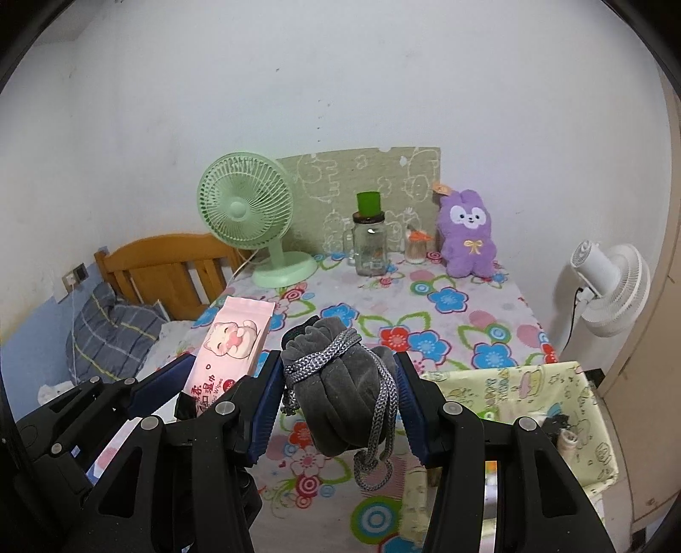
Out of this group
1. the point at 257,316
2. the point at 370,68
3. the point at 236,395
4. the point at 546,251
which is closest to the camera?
the point at 236,395

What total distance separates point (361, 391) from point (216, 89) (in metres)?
0.820

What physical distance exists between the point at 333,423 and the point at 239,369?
68mm

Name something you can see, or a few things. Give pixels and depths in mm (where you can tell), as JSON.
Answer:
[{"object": "white fan", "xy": [609, 284]}, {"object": "purple plush bunny", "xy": [465, 234], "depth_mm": 523}, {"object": "yellow-green fabric bin", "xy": [531, 408], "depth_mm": 222}, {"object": "grey velvet drawstring pouch", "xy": [340, 383], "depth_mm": 97}, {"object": "wipes pack", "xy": [231, 340], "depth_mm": 145}]

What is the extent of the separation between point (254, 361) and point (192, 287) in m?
0.910

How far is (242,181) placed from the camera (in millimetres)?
440

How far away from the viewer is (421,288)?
52.9 centimetres

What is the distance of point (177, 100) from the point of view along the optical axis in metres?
0.531

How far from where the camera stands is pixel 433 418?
0.072 m

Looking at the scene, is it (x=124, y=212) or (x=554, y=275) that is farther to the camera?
(x=124, y=212)

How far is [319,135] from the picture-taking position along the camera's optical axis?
573 mm

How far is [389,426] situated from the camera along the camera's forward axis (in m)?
0.089

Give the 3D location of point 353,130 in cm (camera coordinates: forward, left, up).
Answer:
(55.4, -3.6, 39.3)

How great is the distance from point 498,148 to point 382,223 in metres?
0.377

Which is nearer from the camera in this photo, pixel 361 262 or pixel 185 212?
pixel 361 262

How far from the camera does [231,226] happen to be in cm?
49.1

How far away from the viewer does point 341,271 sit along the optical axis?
2.092 ft

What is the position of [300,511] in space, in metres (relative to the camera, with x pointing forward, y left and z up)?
(0.201, 0.040, -0.230)
